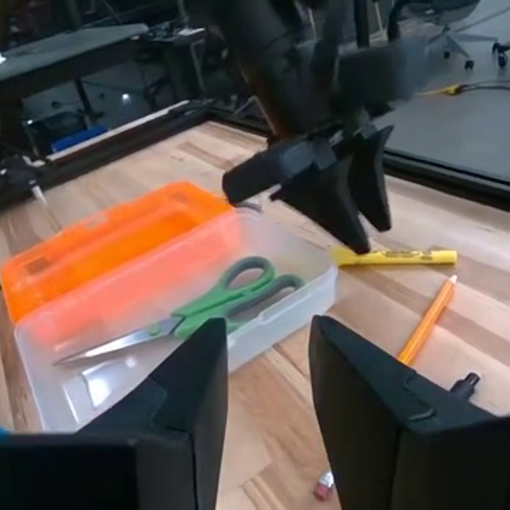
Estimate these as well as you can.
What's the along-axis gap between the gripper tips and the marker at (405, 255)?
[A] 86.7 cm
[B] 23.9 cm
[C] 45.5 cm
B
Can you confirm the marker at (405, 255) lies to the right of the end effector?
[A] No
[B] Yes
B
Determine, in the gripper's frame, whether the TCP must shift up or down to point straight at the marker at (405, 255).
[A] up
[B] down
B
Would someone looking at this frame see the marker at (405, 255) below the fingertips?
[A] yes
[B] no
B
